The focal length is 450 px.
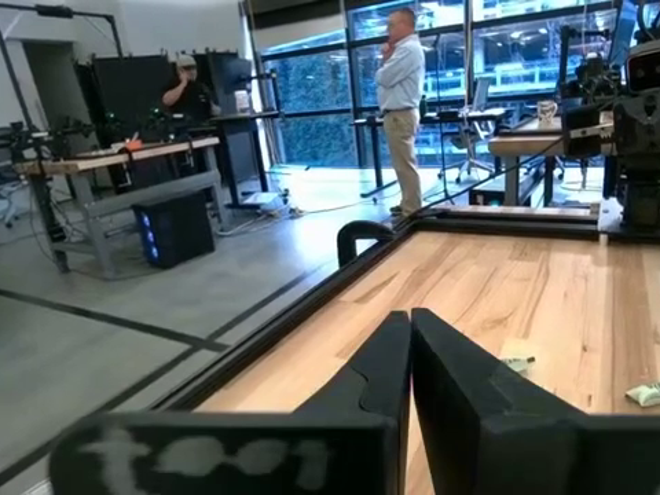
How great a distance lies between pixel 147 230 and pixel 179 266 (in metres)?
0.358

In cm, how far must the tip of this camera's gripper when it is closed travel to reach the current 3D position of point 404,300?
45.2

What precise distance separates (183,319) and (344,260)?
215.0 centimetres

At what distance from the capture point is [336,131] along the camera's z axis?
18.103 feet

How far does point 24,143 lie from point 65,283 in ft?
3.735

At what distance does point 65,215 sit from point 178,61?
1624 mm

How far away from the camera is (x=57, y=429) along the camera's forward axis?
1861 millimetres

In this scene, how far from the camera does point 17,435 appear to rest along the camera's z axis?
1860 mm

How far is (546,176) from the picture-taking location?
7.548 ft

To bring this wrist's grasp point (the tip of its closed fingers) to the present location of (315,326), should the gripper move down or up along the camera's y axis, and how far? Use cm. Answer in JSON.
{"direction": "down", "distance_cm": 7.1}

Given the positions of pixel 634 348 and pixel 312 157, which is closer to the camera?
pixel 634 348

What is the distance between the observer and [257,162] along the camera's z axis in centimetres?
506.8

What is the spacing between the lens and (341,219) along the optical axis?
174.03 inches

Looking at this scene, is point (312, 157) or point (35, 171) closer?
point (35, 171)

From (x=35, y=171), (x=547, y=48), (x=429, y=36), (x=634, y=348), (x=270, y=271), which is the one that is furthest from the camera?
(x=429, y=36)

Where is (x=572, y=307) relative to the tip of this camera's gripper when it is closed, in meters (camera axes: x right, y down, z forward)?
(0.252, 0.047, 0.367)

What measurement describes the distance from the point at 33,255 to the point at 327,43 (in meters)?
3.790

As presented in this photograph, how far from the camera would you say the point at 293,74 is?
18.292 ft

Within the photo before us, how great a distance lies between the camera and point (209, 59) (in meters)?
4.381

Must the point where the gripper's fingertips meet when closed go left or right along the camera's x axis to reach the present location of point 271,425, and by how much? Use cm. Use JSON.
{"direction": "left", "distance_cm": 2.5}

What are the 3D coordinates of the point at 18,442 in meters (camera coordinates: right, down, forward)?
(-1.196, 0.753, 1.821)

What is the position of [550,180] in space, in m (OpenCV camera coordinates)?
(1.188, -0.359, 2.291)

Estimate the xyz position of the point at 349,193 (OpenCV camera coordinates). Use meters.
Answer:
(0.246, -0.632, 5.220)

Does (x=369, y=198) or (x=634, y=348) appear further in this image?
(x=369, y=198)

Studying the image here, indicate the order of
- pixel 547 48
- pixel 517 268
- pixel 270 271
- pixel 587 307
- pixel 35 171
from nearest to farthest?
pixel 587 307
pixel 517 268
pixel 270 271
pixel 35 171
pixel 547 48

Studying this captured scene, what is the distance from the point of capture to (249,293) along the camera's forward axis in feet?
9.642

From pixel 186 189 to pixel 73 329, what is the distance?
1.613 meters
